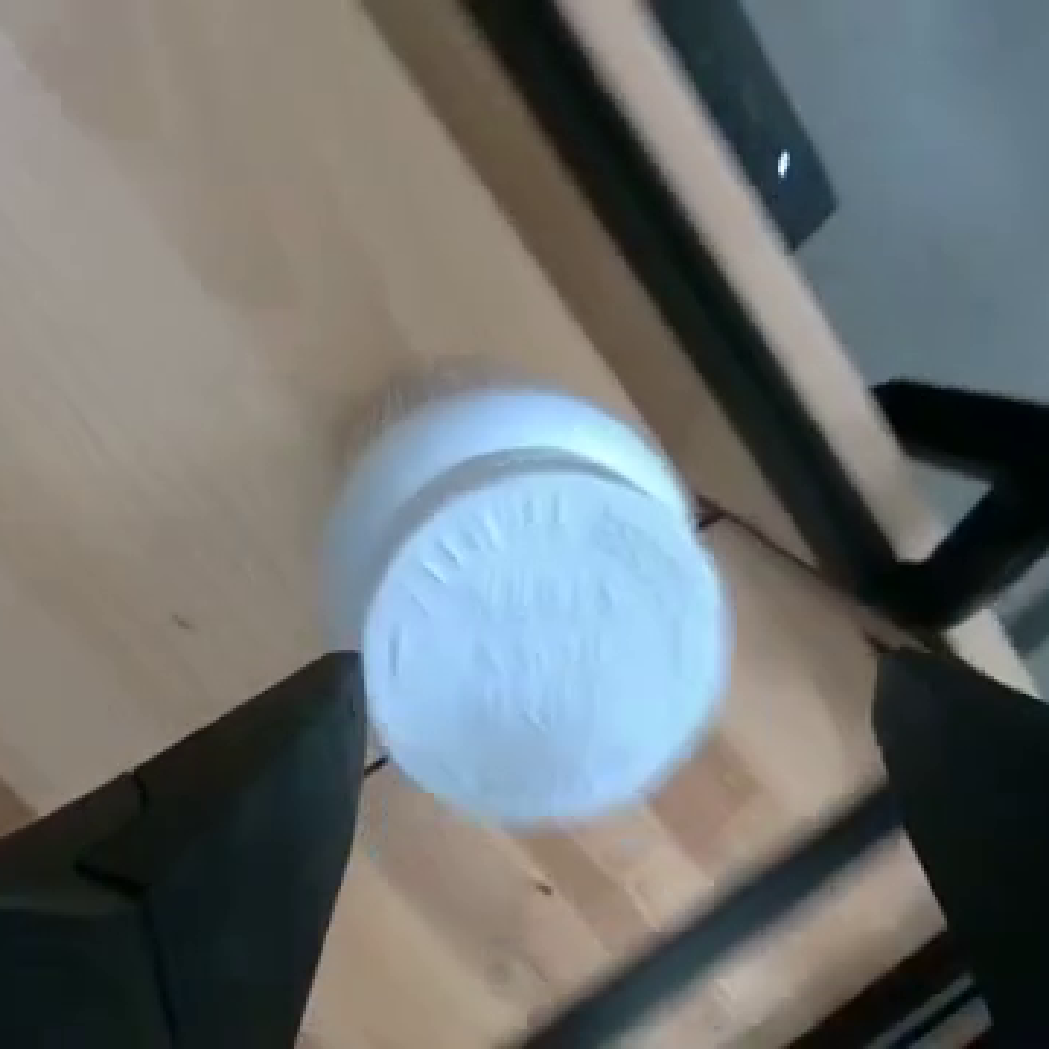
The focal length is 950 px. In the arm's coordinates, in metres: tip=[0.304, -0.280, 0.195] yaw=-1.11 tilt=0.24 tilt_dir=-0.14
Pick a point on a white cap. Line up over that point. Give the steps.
White cap: pixel (528, 639)
Going straight down, the gripper lands at: (597, 623)
Gap right in the image: about -0.010 m
Gap up in the image: about -0.003 m
Image right, in the arm's axes = (cos(yaw), sin(yaw)) = (cos(-1.11), sin(-1.11)) = (0.445, -0.896)
Image up, in the arm's axes = (-sin(yaw), cos(yaw)) = (0.896, 0.445)
Move = gap right * image right + gap up * image up = -0.010 * (0.445, -0.896) + (-0.003) * (0.896, 0.445) = (-0.007, 0.008) m
Goal = tip + move = (0.304, -0.280) + (-0.007, 0.008) = (0.297, -0.272) m
Length of the move = sqrt((-0.007)^2 + 0.008^2) = 0.011 m
Already lined up (within 0.02 m)? 0.011 < 0.02, so yes
